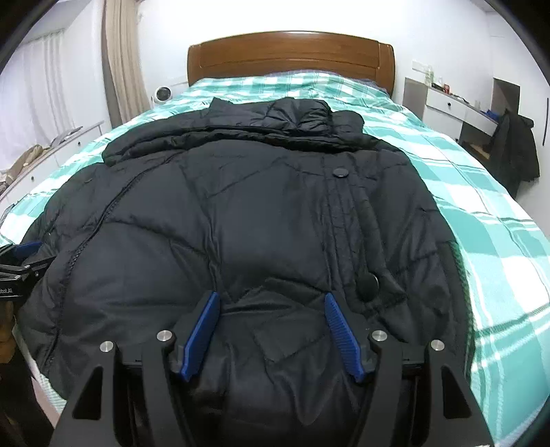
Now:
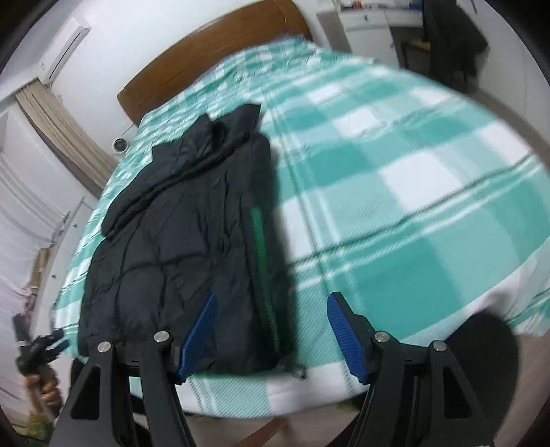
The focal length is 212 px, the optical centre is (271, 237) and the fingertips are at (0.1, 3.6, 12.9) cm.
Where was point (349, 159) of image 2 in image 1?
[479, 233]
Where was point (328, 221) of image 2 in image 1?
[480, 296]
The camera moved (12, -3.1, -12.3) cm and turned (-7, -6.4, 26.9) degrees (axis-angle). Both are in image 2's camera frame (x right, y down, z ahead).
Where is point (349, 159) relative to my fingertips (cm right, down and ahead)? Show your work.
Same point in image 1: (479, 233)
Lens distortion: too large to triangulate
Depth by eye ≈ 24.1 cm
Right of the camera ≈ 9.8 cm
Down from the camera ≈ -9.8 cm
From the fingertips = (right, down, depth) − fingertips = (9.8, -9.8, 24.1) − (0.1, 3.6, 12.9) = (9.7, -13.4, 11.2) cm
Between the fingers? no
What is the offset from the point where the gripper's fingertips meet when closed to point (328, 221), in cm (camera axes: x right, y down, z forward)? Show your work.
Same point in image 1: (480, 296)
Lens distortion: too large to triangulate
Depth by eye ≈ 20.5 cm
Right of the camera ≈ 5.7 cm
Down from the camera ≈ -1.6 cm
From the fingertips = (right, down, depth) − fingertips = (5.7, -1.6, 20.5) − (0.1, 3.6, 12.9) = (5.6, -5.2, 7.6) cm
Between the fingers? no
